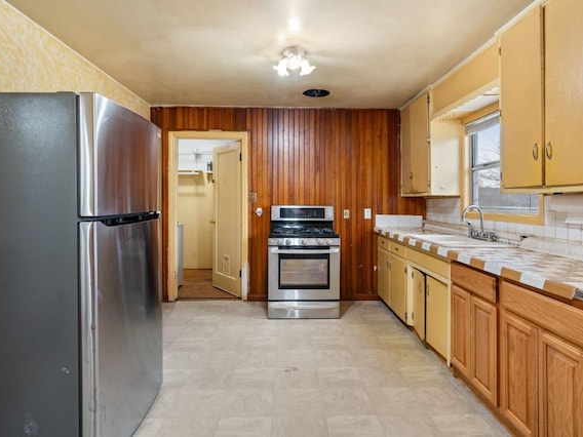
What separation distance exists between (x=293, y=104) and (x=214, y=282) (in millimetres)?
2721

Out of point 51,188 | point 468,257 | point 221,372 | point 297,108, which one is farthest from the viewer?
point 297,108

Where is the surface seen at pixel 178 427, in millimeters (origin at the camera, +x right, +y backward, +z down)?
(-626, -1935, 1157)

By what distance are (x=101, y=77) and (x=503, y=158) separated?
337 centimetres

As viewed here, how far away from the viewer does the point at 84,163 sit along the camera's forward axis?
1463 millimetres

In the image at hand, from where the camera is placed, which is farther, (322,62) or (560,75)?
(322,62)

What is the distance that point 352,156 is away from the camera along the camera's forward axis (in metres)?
4.33

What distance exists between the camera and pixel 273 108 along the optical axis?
4.29 meters

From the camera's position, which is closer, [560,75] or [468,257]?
[560,75]

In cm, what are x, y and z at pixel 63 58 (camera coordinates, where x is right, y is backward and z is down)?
(-171, -265, -120)

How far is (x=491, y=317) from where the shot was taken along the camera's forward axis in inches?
73.9

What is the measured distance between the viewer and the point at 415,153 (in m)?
3.82

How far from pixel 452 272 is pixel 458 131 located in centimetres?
178

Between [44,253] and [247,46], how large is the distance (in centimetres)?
200

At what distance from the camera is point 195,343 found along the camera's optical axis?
10.1 ft

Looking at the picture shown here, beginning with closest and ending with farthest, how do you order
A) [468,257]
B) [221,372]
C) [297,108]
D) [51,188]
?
[51,188]
[468,257]
[221,372]
[297,108]

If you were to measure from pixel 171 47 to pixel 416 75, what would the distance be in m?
2.14

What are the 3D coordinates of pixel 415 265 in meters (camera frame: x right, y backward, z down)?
(1.09, -3.02, 0.41)

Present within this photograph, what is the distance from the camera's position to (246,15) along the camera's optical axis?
222 centimetres

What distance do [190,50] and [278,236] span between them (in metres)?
1.92

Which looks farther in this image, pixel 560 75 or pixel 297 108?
pixel 297 108

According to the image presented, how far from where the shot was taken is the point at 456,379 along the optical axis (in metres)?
2.38

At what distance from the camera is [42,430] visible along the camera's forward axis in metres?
1.50
